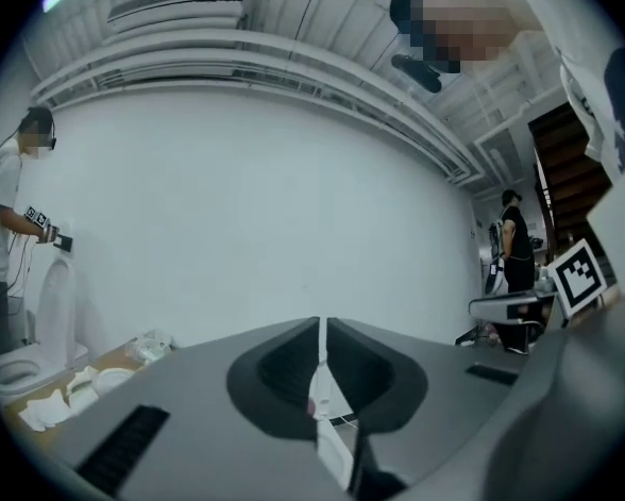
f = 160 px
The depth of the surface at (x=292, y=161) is 999 mm.
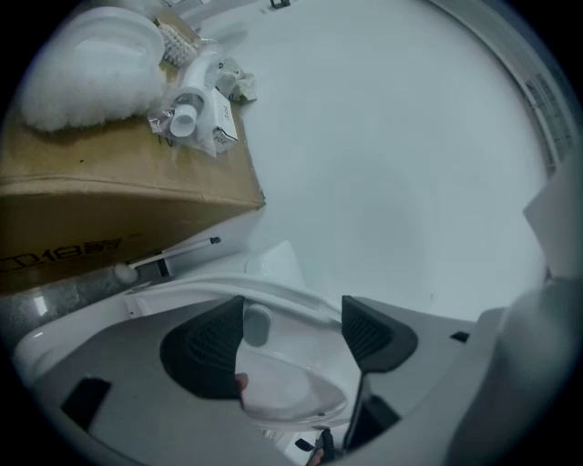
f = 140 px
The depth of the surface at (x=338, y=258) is 320 mm.
